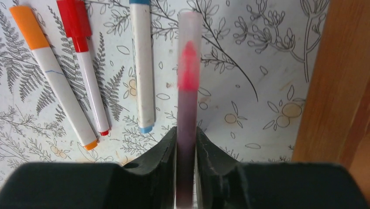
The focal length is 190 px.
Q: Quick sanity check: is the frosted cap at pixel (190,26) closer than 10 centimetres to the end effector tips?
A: Yes.
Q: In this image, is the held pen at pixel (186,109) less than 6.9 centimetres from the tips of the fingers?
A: Yes.
